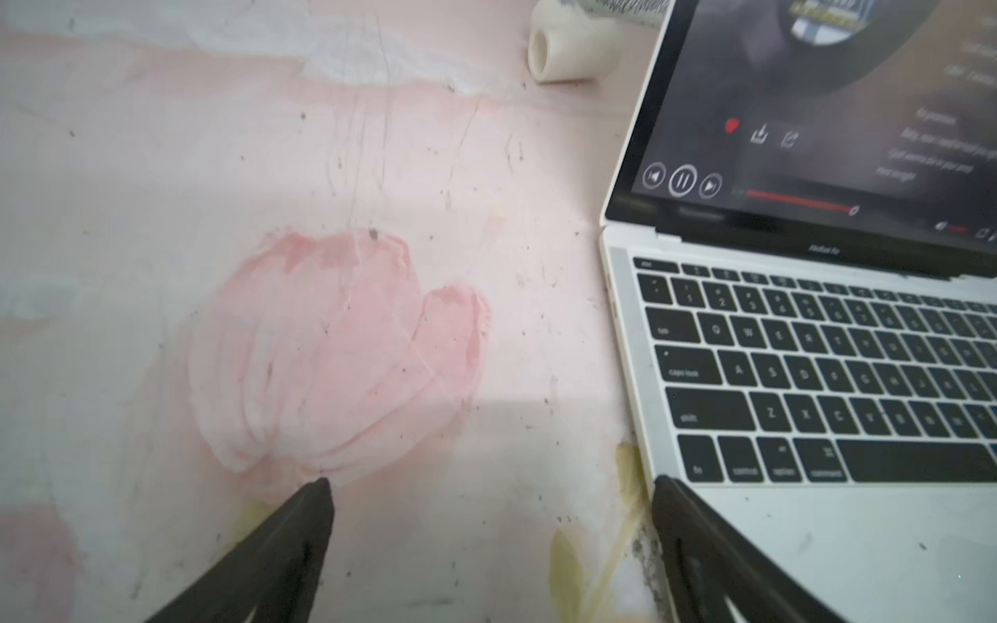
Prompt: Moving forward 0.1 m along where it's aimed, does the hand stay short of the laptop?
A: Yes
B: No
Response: A: Yes

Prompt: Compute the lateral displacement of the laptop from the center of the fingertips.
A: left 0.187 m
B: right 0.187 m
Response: B: right 0.187 m

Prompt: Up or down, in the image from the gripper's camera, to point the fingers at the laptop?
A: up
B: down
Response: A: up

